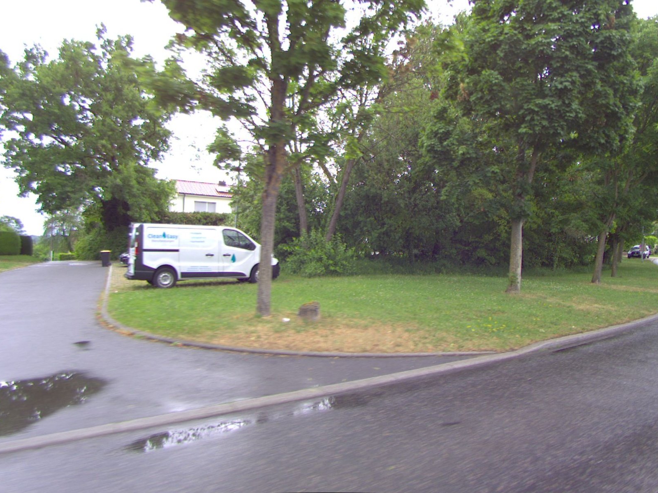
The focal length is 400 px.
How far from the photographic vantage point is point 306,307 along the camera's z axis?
7.38 meters

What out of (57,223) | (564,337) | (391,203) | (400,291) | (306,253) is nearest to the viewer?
(564,337)

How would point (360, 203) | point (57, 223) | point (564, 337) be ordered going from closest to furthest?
point (564, 337), point (360, 203), point (57, 223)

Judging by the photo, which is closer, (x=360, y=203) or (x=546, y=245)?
(x=360, y=203)

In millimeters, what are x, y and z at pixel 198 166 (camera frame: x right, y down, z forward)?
(-5366, -3157, 16667)

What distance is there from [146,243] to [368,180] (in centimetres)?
827

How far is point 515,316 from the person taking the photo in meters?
8.02

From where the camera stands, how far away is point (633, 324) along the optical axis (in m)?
8.76

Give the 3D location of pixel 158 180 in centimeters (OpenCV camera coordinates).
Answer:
(-1373, -511, 3269)

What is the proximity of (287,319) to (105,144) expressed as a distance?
29089mm

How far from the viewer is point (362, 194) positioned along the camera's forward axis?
652 inches

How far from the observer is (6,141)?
34896mm

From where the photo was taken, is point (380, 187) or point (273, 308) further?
point (380, 187)

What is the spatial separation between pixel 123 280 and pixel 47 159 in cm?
2269

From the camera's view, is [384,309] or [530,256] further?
[530,256]

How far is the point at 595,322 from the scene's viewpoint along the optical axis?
8197 millimetres

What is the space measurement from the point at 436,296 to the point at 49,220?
6544 centimetres

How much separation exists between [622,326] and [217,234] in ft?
36.3

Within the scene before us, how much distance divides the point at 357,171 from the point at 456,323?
389 inches

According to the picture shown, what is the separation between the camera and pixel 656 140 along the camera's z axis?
15.2m

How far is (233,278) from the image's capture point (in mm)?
14411

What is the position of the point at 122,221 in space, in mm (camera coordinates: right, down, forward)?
(-19053, -2230, 37360)

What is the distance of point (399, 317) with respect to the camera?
7.75m
